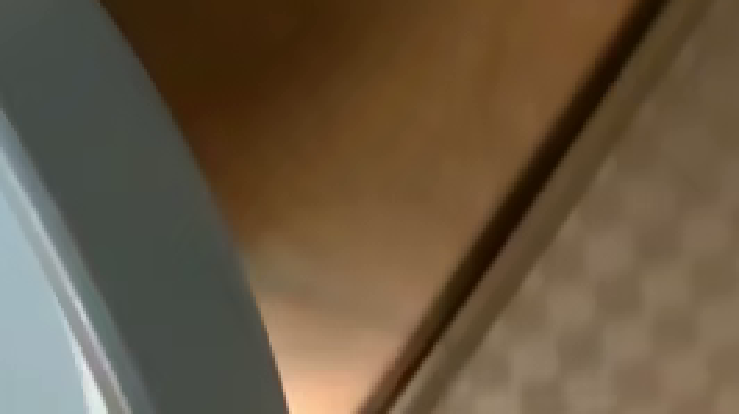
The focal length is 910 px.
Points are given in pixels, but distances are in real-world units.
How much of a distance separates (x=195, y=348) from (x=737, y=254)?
20.6cm

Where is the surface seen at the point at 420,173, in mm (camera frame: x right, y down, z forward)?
(13, -9, 244)

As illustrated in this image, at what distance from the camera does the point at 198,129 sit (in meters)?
0.242

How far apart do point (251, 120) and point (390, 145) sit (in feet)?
0.124

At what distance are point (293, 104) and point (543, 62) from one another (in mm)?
66

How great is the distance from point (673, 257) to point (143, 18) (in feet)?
0.504

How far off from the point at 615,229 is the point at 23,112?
0.669 feet

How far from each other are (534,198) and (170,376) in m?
0.189

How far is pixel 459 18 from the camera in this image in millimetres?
236

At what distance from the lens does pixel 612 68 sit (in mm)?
239

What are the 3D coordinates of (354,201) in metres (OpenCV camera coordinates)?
(-0.005, -0.002, 0.246)

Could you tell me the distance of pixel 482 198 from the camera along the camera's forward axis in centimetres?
24.6

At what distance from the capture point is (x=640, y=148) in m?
0.241

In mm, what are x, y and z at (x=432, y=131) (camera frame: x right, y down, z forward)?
(16, -20, 242)

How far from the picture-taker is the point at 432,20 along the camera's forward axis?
0.776 ft

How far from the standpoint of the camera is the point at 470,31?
9.33 inches

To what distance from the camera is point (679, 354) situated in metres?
0.251

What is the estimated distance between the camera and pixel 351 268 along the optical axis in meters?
0.249
